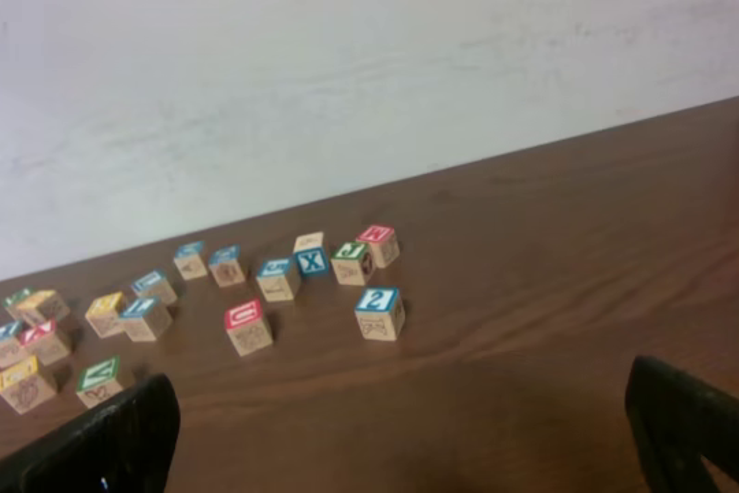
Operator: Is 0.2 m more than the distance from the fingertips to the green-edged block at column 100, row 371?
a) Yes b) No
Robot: b)
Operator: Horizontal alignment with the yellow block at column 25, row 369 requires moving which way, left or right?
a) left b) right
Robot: a)
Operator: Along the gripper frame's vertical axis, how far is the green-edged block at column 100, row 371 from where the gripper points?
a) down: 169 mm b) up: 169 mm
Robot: a)
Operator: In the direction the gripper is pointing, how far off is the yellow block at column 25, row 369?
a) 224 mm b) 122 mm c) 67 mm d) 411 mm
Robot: a)
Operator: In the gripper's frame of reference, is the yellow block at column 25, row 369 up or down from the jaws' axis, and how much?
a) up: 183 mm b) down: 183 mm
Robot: b)
